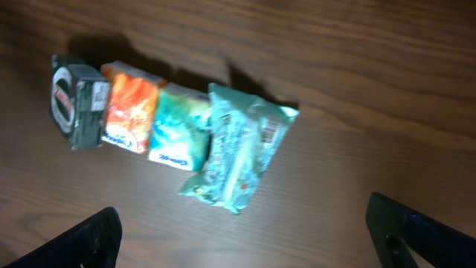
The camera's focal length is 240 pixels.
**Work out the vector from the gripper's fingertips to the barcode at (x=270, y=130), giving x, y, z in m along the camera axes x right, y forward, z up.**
(0.031, 0.119, 0.037)

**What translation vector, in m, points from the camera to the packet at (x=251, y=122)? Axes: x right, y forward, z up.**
(0.013, 0.203, 0.009)

